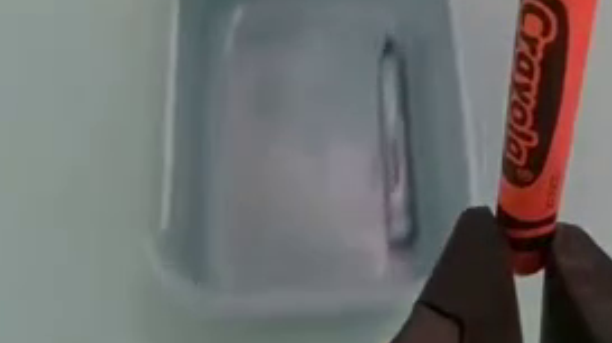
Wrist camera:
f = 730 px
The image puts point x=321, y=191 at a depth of 12 in.
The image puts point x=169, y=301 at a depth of 11 in.
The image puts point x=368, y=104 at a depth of 12 in.
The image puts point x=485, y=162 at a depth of 12 in.
